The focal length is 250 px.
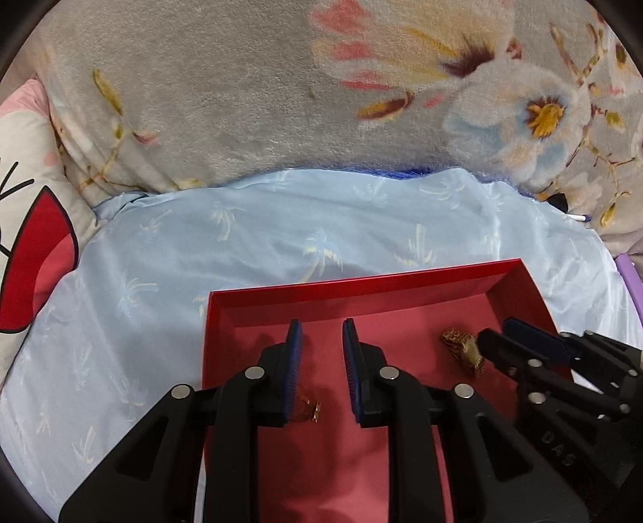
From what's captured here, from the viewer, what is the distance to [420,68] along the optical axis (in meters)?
0.155

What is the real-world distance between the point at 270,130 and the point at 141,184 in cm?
19.6

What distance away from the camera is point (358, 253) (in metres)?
0.198

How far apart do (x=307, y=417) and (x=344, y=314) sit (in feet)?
0.253

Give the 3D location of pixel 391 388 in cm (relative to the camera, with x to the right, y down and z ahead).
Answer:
(2.2, 4.0, 6.9)

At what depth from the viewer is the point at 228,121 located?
205 millimetres

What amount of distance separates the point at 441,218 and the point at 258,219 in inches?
6.80

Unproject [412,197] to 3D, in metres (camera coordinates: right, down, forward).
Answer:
(0.093, -0.066, 0.237)

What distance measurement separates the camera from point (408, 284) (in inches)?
6.22

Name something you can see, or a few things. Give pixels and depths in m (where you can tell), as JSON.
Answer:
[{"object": "grey flowered fleece blanket", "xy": [241, 101], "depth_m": 0.187}, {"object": "red open box", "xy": [362, 288], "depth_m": 0.153}, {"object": "light blue sheet", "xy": [241, 241], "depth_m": 0.207}, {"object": "cartoon pillow", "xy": [28, 241]}]

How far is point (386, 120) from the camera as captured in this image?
0.208 m

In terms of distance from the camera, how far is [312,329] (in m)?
0.174

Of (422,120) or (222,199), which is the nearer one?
(422,120)

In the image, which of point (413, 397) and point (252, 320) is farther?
point (252, 320)

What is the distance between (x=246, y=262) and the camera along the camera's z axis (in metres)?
0.198

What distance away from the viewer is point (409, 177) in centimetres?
25.8

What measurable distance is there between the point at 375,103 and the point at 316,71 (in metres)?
0.063

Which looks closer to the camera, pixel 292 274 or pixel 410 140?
pixel 292 274
